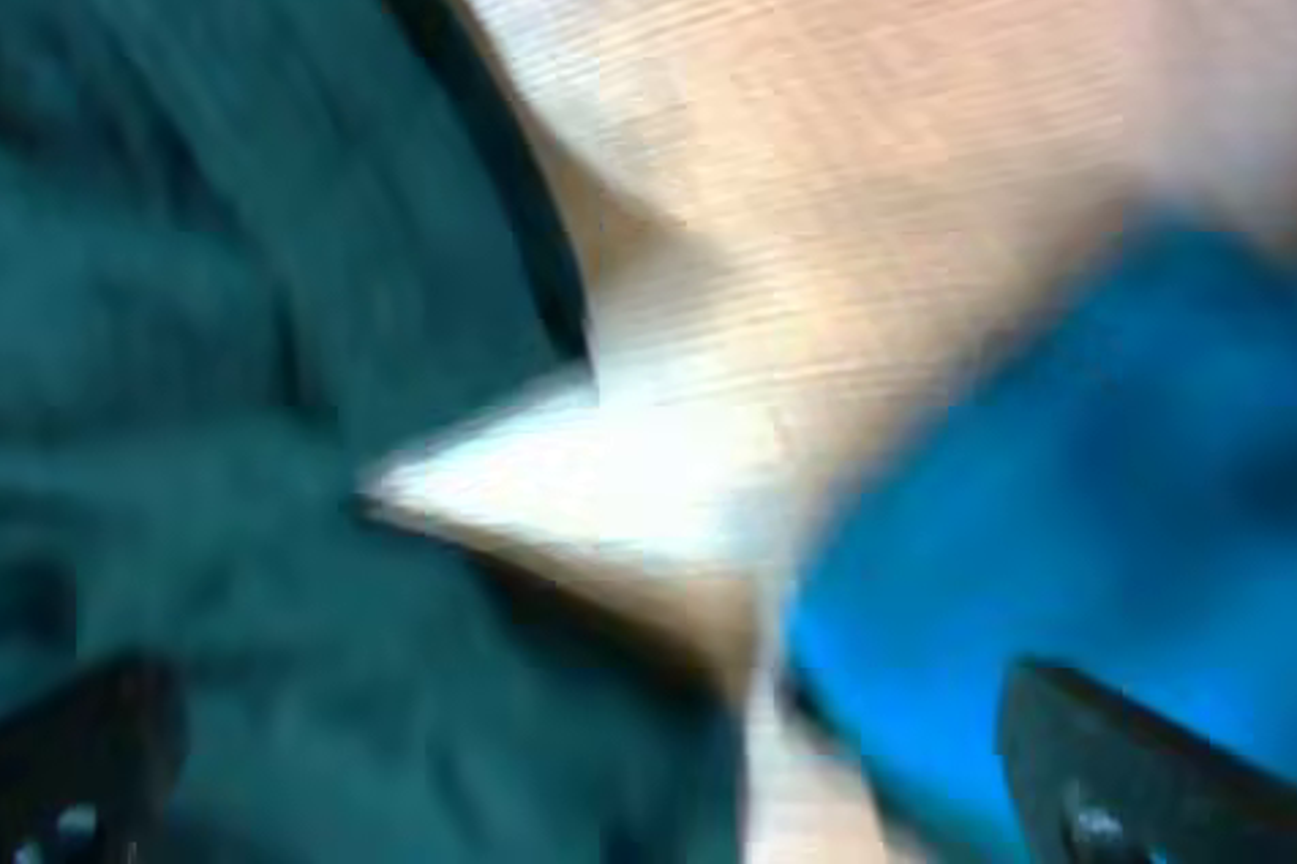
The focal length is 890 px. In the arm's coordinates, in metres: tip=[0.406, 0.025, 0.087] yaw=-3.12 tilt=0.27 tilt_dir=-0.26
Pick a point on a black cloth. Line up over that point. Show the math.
Black cloth: at (148, 254)
Where the gripper would land: (715, 385)
Gap right in the picture ≈ -0.136 m
Gap up in the picture ≈ 0.019 m
Picture right, in the arm's axes = (cos(yaw), sin(yaw)) = (cos(-3.12), sin(-3.12)) = (-1.000, -0.022)
Picture up, in the arm's axes = (-sin(yaw), cos(yaw)) = (0.022, -1.000)
Move = gap right * picture right + gap up * picture up = -0.136 * (-1.000, -0.022) + 0.019 * (0.022, -1.000) = (0.136, -0.016) m
New position = tip + move = (0.406, 0.025) + (0.136, -0.016) = (0.542, 0.009) m
Distance to move = sqrt(0.136^2 + (-0.016)^2) = 0.137 m
Lined up already (within 0.02 m)? 0.137 >= 0.02, so no
